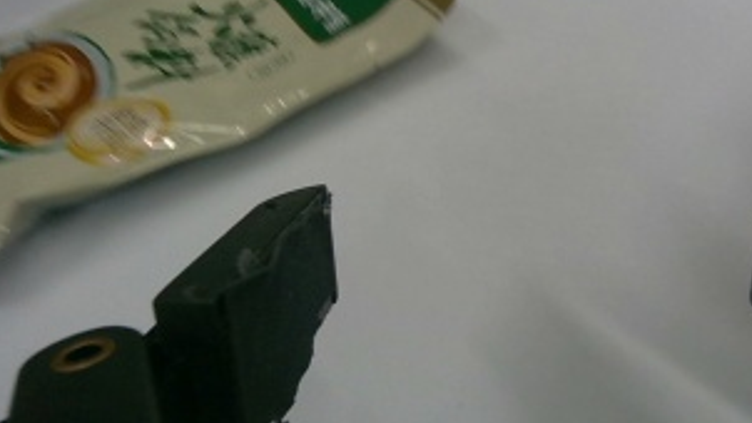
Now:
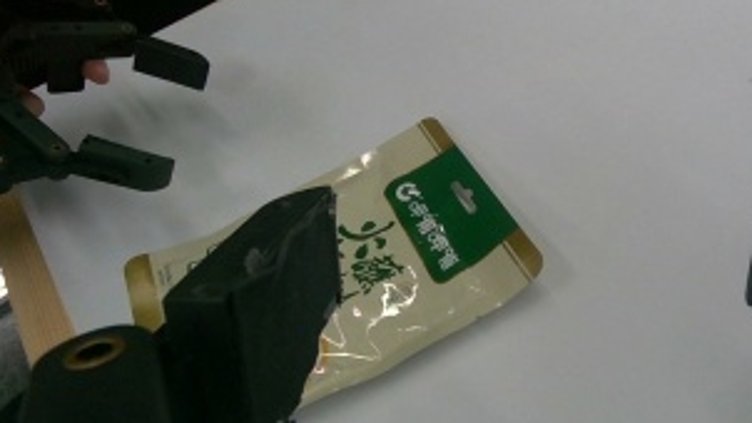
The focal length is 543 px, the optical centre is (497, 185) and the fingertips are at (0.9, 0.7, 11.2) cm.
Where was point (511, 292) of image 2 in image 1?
[417, 36]
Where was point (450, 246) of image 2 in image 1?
[337, 9]
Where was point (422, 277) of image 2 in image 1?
[301, 44]
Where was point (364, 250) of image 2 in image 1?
[226, 27]
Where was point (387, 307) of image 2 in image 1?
[256, 79]
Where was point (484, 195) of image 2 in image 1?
out of view
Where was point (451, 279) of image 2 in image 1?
[340, 41]
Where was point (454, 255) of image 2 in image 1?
[343, 16]
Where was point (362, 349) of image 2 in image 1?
[221, 121]
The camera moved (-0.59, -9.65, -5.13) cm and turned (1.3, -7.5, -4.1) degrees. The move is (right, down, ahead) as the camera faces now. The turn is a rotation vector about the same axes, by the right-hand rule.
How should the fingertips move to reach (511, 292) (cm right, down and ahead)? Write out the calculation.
Match in image 1: (417, 36)
Lens distortion: small
With the camera's turn undone = (417, 36) rotated by (-1.3, 7.5, 4.1) degrees = (499, 48)
Parallax in y = 48 - 292 = -244 px
Pixels from centre = 48 - 185 = -137 px
Depth = (focal length × move down - pixels from centre × move ahead) / parallax = (543 × (-9.65) - (-137) × (-5.13)) / (-244) = (-5239.95 - 702.81) / (-244) = -5942.76 / (-244) = 24.4 cm
Right of the camera = (x - centre x) × depth / focal length = (511 - 497) × 24.4 / 543 = 0.6 cm
Down from the camera = (y - centre y) × depth / focal length = (292 - 185) × 24.4 / 543 = 4.8 cm
From the fingertips = (right, down, depth) - fingertips = (0.6, 4.8, 24.4) - (0.9, 0.7, 11.2) = (-0.3, 4.1, 13.2) cm
Between the fingers? no
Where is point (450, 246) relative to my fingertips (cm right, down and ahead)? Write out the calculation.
Match in image 1: (337, 9)
Lens distortion: small
With the camera's turn undone = (337, 9) rotated by (-1.3, 7.5, 4.1) degrees = (425, 19)
Parallax in y = 19 - 246 = -227 px
Pixels from centre = 19 - 185 = -166 px
Depth = (focal length × move down - pixels from centre × move ahead) / parallax = (543 × (-9.65) - (-166) × (-5.13)) / (-227) = (-5239.95 - 851.58) / (-227) = -6091.53 / (-227) = 26.8 cm
Right of the camera = (x - centre x) × depth / focal length = (450 - 497) × 26.8 / 543 = -2.3 cm
Down from the camera = (y - centre y) × depth / focal length = (246 - 185) × 26.8 / 543 = 3.0 cm
From the fingertips = (right, down, depth) - fingertips = (-2.3, 3.0, 26.8) - (0.9, 0.7, 11.2) = (-3.2, 2.3, 15.6) cm
Between the fingers? no
